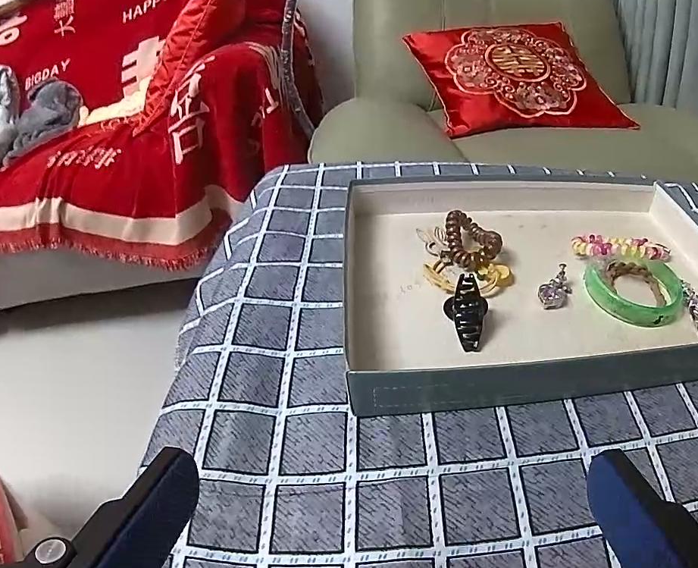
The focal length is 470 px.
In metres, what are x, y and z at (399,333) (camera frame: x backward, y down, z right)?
(-0.279, 0.030, 0.030)

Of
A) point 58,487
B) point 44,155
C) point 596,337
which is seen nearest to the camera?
point 596,337

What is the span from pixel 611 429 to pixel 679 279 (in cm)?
14.3

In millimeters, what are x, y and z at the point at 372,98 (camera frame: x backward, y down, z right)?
(-894, -374, 42)

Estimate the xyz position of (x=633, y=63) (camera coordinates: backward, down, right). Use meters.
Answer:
(-1.108, -0.689, 0.833)

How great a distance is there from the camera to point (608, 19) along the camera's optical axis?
1054 mm

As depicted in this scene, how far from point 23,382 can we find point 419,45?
1331 mm

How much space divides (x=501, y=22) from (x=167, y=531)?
127.3 cm

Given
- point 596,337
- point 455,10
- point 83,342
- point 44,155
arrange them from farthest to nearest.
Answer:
point 83,342
point 455,10
point 44,155
point 596,337

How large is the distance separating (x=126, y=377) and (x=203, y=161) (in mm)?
559

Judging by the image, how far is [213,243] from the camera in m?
0.894

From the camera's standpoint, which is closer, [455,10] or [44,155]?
[44,155]

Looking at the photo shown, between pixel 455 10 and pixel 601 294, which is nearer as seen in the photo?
pixel 601 294

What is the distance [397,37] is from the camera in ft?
3.472

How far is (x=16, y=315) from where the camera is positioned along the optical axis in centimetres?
124.3

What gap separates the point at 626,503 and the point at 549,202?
0.349m

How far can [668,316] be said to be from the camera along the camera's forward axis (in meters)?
0.255

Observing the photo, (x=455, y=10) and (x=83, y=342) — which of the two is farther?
(x=83, y=342)

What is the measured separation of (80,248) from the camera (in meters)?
0.917

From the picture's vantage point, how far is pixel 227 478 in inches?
8.29

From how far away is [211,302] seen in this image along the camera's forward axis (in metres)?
0.324

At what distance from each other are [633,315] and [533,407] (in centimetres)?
10.2

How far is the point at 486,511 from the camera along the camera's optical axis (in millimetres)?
185
